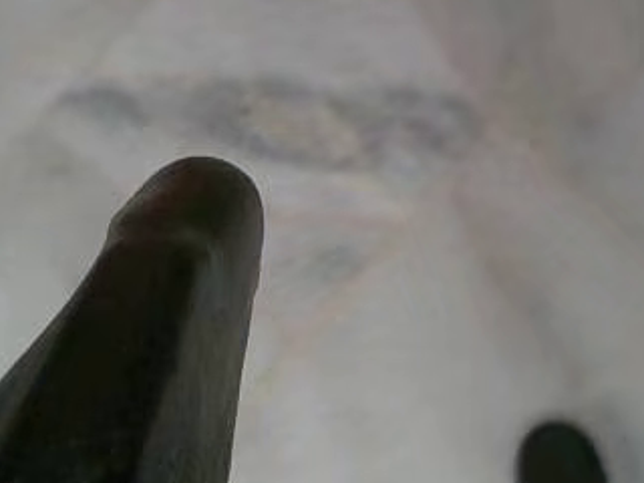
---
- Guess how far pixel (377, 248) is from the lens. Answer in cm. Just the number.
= 65.9
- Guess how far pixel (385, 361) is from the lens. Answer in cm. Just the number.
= 64.7
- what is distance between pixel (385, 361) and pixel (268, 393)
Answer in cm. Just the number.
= 9.5
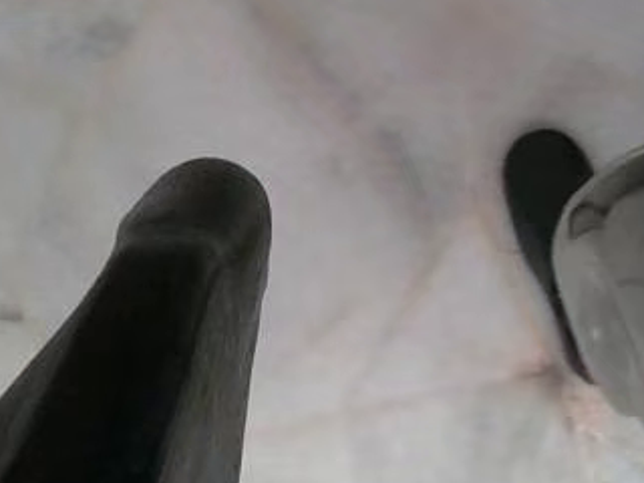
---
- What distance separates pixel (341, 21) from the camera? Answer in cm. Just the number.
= 60.2
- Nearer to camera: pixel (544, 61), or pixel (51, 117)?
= pixel (544, 61)
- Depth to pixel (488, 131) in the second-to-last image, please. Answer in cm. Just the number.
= 65.3
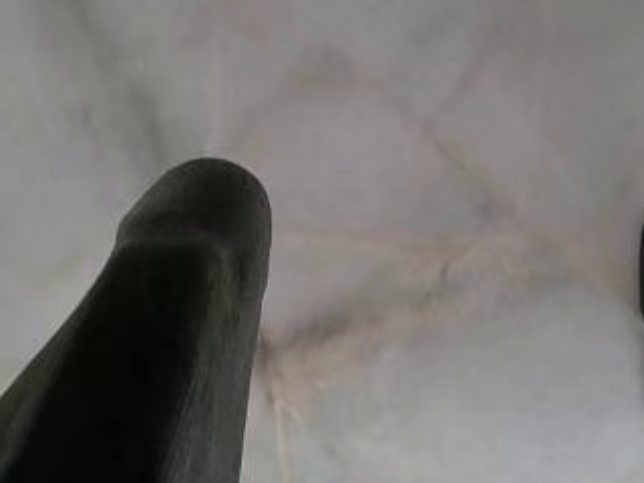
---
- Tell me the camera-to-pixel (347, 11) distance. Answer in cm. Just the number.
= 59.4
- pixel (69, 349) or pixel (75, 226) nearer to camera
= pixel (69, 349)
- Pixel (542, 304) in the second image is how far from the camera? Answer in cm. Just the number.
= 60.4
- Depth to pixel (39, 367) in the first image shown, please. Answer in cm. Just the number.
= 6.7
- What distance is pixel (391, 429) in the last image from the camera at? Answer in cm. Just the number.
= 62.8
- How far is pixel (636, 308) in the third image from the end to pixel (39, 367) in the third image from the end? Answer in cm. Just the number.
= 60.9
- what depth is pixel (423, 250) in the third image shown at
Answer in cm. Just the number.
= 60.6
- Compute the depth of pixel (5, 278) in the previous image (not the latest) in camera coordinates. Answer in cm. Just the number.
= 69.5
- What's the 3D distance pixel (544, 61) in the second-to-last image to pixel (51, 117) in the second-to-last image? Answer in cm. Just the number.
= 38.8
